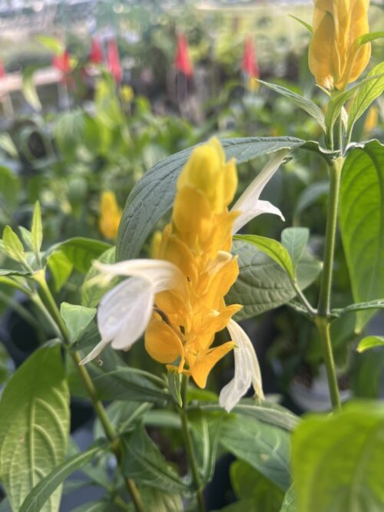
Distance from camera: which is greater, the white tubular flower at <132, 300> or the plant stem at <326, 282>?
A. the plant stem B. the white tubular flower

A

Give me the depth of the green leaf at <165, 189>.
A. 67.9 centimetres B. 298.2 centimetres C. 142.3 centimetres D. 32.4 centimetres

D

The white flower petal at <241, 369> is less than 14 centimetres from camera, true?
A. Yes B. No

B

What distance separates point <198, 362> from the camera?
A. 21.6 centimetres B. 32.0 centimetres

B

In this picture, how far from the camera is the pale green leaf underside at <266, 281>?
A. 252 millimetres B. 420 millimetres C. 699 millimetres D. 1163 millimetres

B

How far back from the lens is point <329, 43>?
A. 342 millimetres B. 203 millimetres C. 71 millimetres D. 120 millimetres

A

